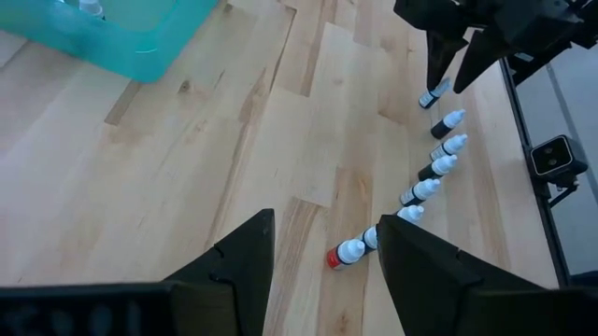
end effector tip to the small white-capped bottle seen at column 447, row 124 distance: 31.3cm.
